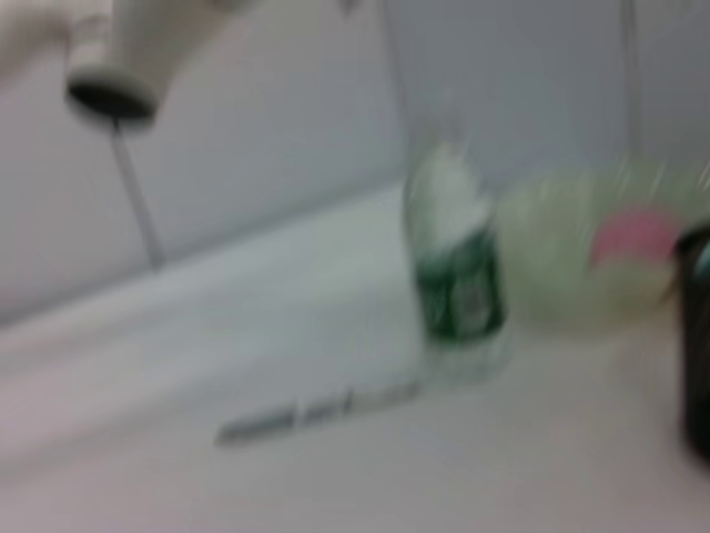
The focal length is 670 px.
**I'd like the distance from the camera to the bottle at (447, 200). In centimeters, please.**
around 41.8 cm

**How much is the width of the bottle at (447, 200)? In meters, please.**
around 0.055 m

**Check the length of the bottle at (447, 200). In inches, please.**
around 6.5 in

